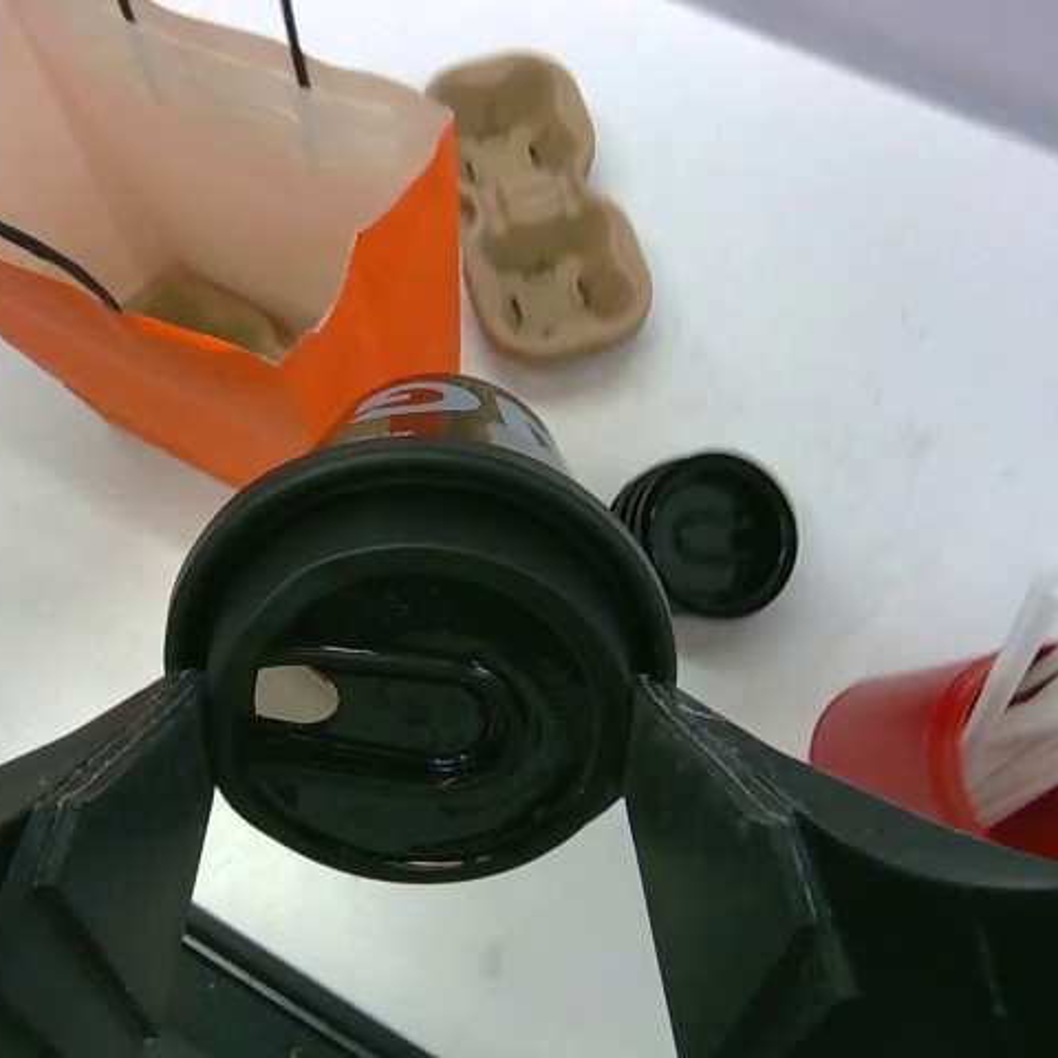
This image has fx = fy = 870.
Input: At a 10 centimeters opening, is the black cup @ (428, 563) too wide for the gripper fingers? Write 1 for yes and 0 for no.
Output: 0
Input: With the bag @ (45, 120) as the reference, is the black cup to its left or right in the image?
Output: Right
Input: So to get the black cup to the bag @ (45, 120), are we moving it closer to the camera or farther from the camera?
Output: Farther
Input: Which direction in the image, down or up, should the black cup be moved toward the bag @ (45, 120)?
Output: Up
